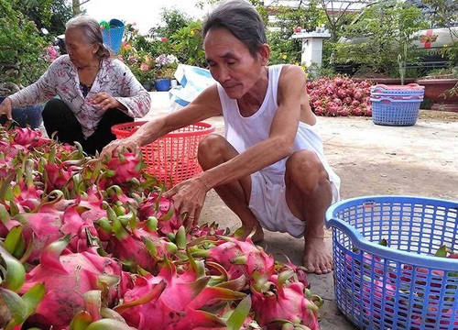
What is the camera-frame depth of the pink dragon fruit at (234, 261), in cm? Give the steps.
Edges: (193, 254), (273, 271)
Physical size across the view ≈ 19.2 cm
Apparent size = √((273 - 193)² + (271 - 254)²) = 82 px
Focal length ≈ 440 px
Depth = focal length × physical size / apparent size = 440 × 19.2 / 82 = 103.0 cm
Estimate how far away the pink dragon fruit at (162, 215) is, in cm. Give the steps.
Edges: (143, 201), (181, 225)
Physical size across the view ≈ 12.4 cm
Apparent size = √((181 - 143)² + (225 - 201)²) = 45 px
Depth = focal length × physical size / apparent size = 440 × 12.4 / 45 = 121.2 cm
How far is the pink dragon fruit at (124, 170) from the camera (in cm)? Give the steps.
Edges: (105, 165), (142, 165)
Physical size across the view ≈ 12.4 cm
Apparent size = 142 - 105 = 37 px
Depth = focal length × physical size / apparent size = 440 × 12.4 / 37 = 147.5 cm
